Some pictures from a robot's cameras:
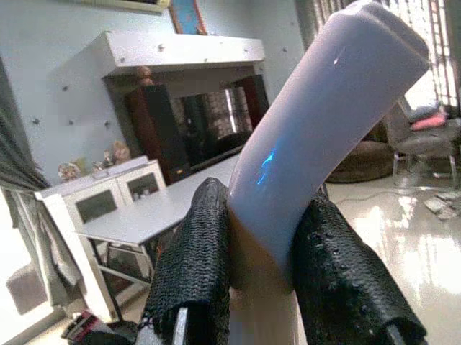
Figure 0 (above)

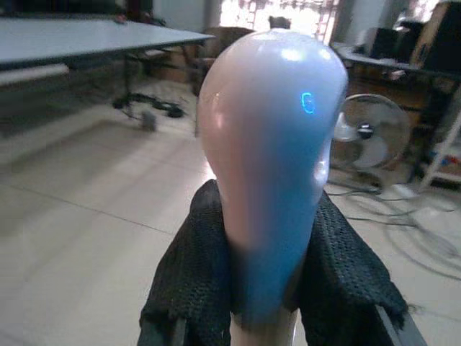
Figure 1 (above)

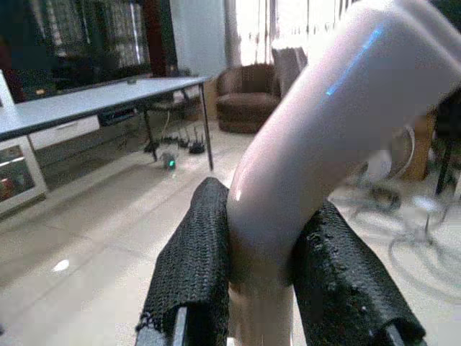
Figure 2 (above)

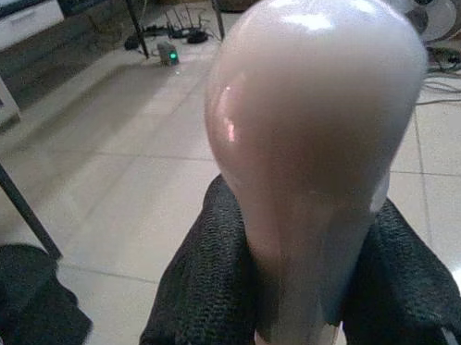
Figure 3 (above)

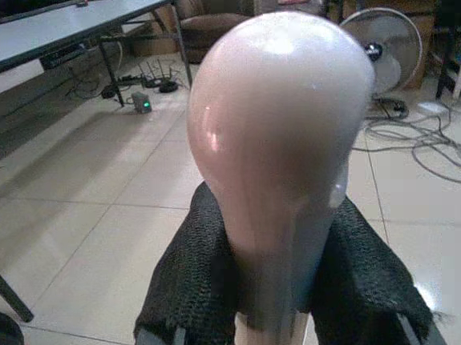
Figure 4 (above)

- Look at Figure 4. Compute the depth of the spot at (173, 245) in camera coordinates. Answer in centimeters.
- The z-distance from the camera to the spot at (173, 245) is 9.0 cm.
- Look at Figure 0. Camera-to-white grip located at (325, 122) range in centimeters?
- From where the picture was taken, the white grip located at (325, 122) is about 6.7 cm away.
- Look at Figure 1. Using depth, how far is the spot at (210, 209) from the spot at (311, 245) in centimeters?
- The segment joining the spot at (210, 209) and the spot at (311, 245) has a length of 2.5 cm.
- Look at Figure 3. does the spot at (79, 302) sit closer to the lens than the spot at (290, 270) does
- No
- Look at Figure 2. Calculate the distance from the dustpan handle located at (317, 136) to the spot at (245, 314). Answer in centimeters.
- Taking depth into account, the dustpan handle located at (317, 136) and the spot at (245, 314) are 5.8 cm apart.
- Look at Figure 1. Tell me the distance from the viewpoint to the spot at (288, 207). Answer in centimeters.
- Measured from the camera, the spot at (288, 207) is 5.7 cm away.
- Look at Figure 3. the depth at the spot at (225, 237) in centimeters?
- The estimated depth of the spot at (225, 237) from the camera is 6.8 cm.
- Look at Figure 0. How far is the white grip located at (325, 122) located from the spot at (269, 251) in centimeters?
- The distance separating the white grip located at (325, 122) and the spot at (269, 251) is roughly 3.5 cm.
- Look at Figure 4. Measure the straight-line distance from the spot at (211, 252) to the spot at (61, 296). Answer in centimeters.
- The spot at (211, 252) and the spot at (61, 296) sit about 109.7 cm from each other.
